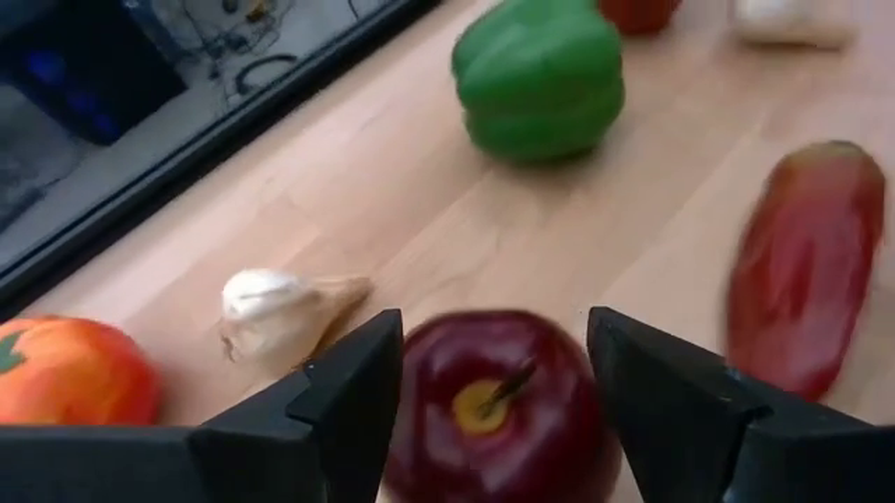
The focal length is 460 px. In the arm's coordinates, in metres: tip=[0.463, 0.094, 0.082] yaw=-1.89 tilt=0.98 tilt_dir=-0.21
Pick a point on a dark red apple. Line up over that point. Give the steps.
Dark red apple: pixel (497, 419)
Spot straight below the gripper: (496, 351)
Error right in the image ≈ -0.001 m
Error up in the image ≈ -0.017 m
Image right, in the arm's axes = (cos(yaw), sin(yaw)) = (cos(-1.89), sin(-1.89)) = (-0.314, -0.949)
Image up, in the arm's axes = (-sin(yaw), cos(yaw)) = (0.949, -0.314)
Move = error right * image right + error up * image up = -0.001 * (-0.314, -0.949) + (-0.017) * (0.949, -0.314) = (-0.016, 0.006) m
New position = tip + move = (0.463, 0.094) + (-0.016, 0.006) = (0.447, 0.100) m
Length of the move = sqrt((-0.016)^2 + 0.006^2) = 0.017 m
Lined up before moving (within 0.02 m)? 0.017 < 0.02, so yes
